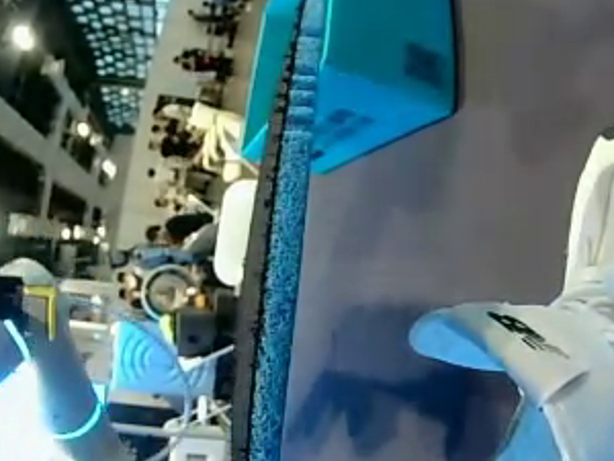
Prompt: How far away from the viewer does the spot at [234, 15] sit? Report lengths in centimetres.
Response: Maybe 617.9 cm.

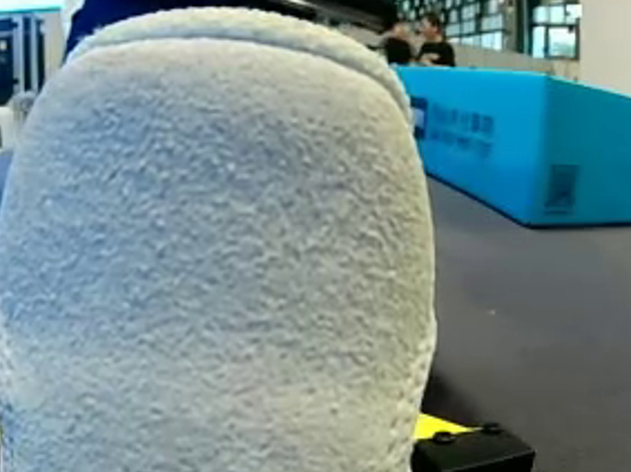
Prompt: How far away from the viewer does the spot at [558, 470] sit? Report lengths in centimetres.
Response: Maybe 14.2 cm.

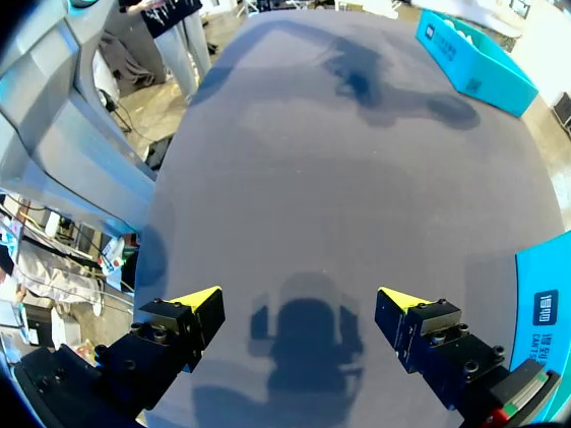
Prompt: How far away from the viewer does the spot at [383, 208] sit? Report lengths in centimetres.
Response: Maybe 26.6 cm.

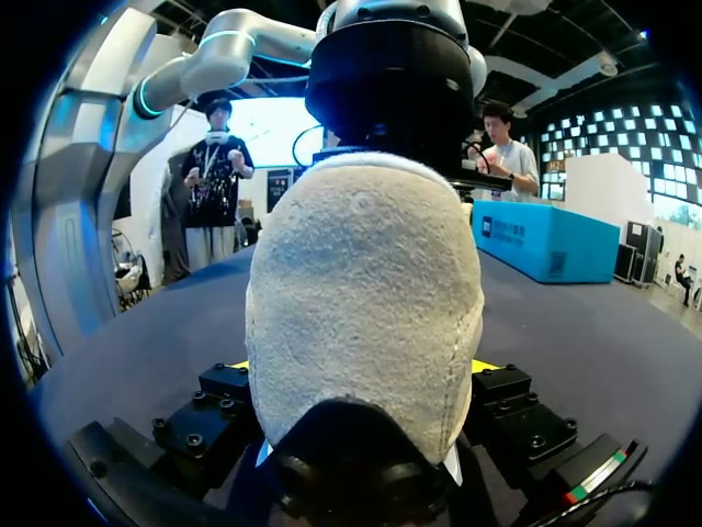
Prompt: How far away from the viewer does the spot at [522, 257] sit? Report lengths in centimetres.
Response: Maybe 39.7 cm.

